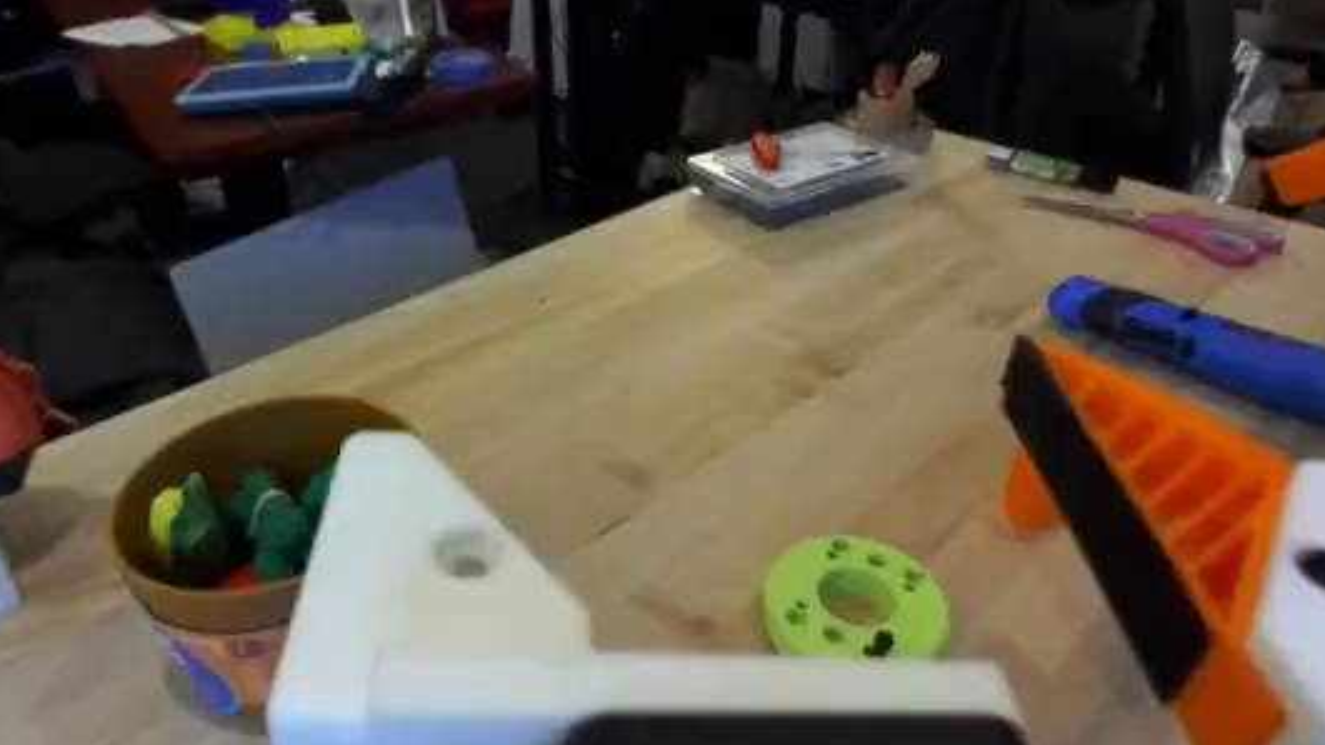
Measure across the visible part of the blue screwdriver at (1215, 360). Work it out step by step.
True span ≈ 4.6 cm
Edges: (1208, 385), (1228, 318)
Span in pixels = √((1228 − 1208)² + (385 − 318)²) = 70 px
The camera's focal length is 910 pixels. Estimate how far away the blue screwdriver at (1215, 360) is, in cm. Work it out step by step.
Distance from the camera = focal length × true span ÷ span in pixels = 910 × 4.6 ÷ 70 = 59.8 cm
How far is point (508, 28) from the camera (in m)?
3.930
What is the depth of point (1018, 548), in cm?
49.8
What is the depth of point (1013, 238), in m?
0.824
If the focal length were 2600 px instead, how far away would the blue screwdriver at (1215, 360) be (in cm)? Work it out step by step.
Distance from the camera = focal length × true span ÷ span in pixels = 2600 × 4.6 ÷ 70 = 170.9 cm
